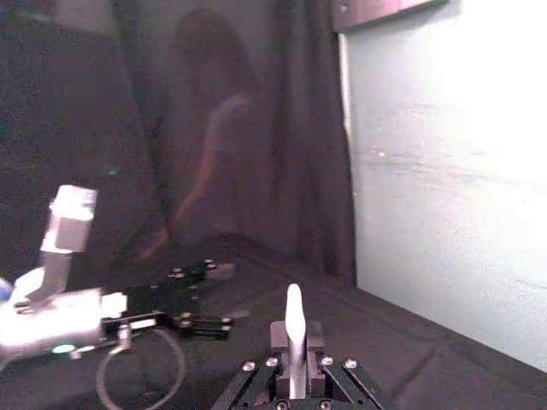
From where the picture was taken, pixel x=36, y=314 is about 31.6 cm away.
Comparing pixel x=185, y=18 and pixel x=249, y=335, the smaller distance from the camera belongs to pixel x=249, y=335.
From where the picture was taken, pixel x=314, y=183 is about 91.0 cm away.
